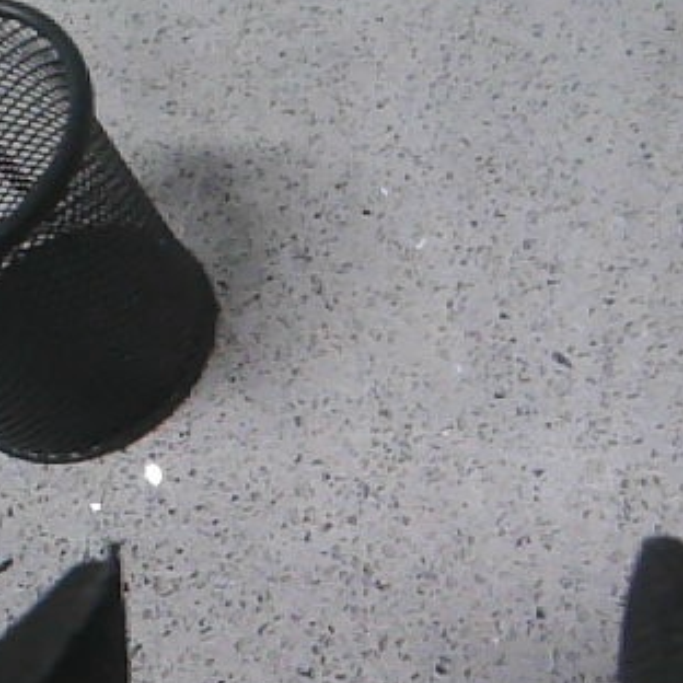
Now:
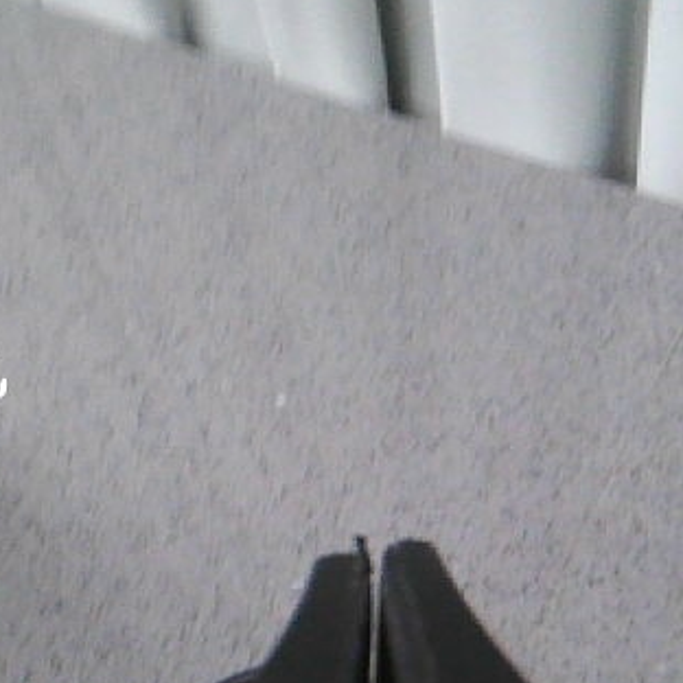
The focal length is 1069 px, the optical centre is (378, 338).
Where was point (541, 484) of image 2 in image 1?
out of view
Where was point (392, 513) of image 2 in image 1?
[64, 5]
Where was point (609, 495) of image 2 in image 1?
out of view
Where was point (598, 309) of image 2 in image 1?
out of view
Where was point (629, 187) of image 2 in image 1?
out of view
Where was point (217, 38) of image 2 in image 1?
out of view
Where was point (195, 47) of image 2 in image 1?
out of view
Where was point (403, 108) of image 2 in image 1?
out of view
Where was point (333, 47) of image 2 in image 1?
out of view
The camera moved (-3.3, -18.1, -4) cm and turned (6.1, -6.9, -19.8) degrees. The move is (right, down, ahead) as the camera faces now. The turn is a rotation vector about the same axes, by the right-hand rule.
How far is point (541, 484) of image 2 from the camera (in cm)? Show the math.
Same point in image 1: out of view, so can't triangulate
Depth ~ 46.6 cm
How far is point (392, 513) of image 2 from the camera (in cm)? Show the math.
Same point in image 1: (64, 5)
Lens distortion: small
Corrected for the turn = (64, 5) rotated by (-6.1, 6.9, 19.8) degrees = (309, 70)
Disparity in y = 70 - 513 = -443 px
Pixels from centre = 70 - 338 = -268 px
Depth = (focal length * move down - pixels from centre * move ahead) / disparity = (1069 * (-18.1) - (-268) * (-4)) / (-443) = (-19348.9 - 1072) / (-443) = -20420.9 / (-443) = 46.1 cm
